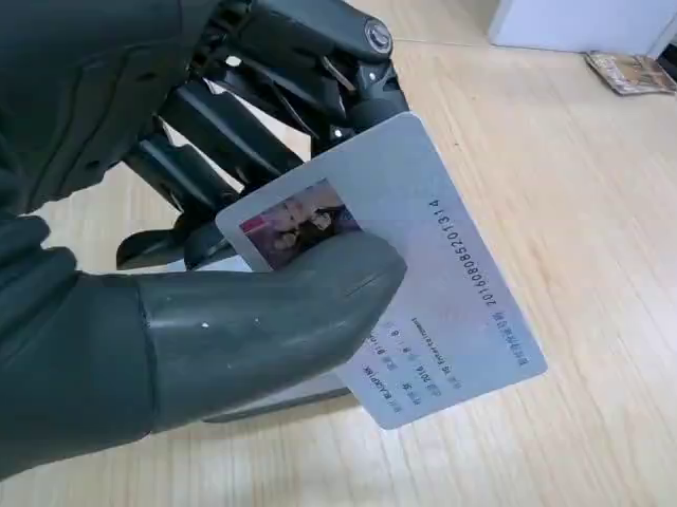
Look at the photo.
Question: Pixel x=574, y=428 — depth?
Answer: Its depth is about 8.1 inches.

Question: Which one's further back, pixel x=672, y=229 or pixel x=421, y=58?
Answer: Pixel x=421, y=58 is further.

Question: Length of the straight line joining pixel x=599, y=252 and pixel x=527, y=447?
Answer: ~5.6 inches

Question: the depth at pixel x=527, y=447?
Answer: The depth is 7.7 inches.

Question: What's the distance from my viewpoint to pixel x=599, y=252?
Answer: Maybe 10.8 inches.

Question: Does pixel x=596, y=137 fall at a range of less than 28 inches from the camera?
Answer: yes

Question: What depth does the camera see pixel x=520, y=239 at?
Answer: That's 10.6 inches.

